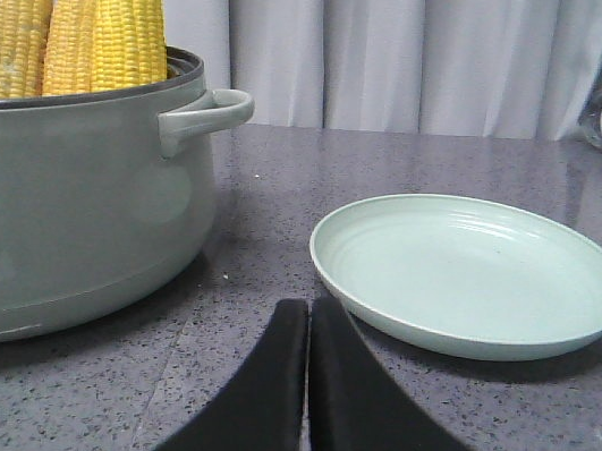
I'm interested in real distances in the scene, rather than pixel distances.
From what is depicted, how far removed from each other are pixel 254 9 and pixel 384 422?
708 mm

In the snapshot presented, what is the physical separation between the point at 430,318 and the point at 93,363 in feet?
0.621

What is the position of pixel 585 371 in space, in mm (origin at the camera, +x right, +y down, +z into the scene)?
(154, 79, 310)

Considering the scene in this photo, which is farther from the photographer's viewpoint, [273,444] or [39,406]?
[39,406]

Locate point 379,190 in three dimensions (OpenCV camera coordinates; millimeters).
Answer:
(76, -34, 550)

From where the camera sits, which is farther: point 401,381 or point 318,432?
point 401,381

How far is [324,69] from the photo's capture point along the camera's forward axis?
73.6 cm

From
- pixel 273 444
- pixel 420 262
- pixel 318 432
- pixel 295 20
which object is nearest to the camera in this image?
pixel 273 444

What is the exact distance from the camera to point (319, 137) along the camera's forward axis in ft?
2.366

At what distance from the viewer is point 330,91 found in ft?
2.457

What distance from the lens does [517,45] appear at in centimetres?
69.3

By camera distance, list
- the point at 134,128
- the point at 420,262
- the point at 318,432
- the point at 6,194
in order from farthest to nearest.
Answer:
1. the point at 420,262
2. the point at 134,128
3. the point at 6,194
4. the point at 318,432

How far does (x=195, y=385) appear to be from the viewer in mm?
290

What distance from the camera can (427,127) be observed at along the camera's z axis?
2.486 ft

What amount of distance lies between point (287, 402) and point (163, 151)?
0.798 feet

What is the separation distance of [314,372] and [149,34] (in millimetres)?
324

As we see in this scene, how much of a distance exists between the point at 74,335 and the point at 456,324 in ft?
0.716

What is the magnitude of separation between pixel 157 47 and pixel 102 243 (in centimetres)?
15.3

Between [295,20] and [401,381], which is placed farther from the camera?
[295,20]

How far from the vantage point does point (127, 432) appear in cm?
26.1

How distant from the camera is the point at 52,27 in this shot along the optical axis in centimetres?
39.5

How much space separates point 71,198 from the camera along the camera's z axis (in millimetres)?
271

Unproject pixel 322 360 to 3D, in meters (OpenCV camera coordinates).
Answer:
(0.003, 0.022, 0.093)
